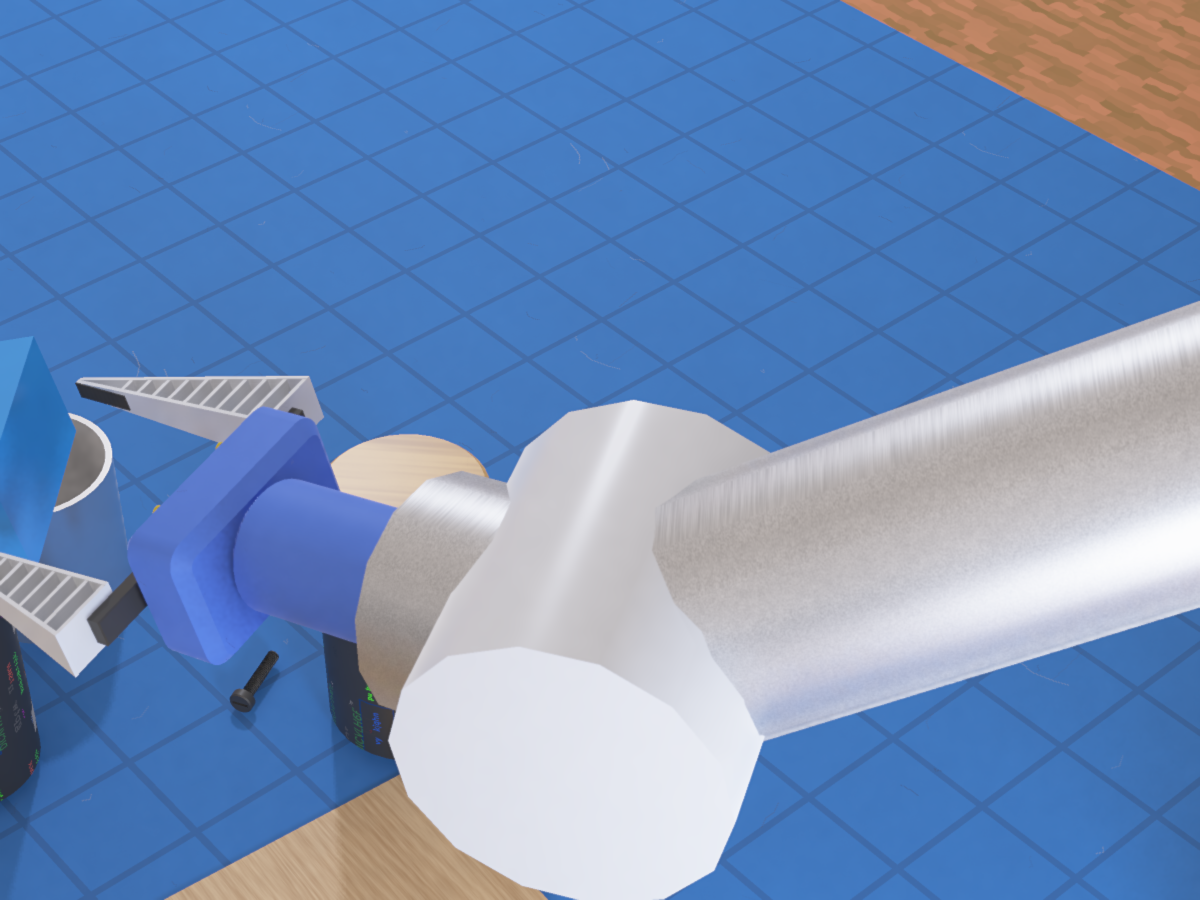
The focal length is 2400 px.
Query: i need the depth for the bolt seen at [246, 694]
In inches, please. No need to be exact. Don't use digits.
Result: Forty-three inches
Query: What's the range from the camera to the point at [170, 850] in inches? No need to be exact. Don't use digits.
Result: Forty-one inches
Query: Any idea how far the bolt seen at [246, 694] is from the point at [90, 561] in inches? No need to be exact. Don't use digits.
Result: Four inches
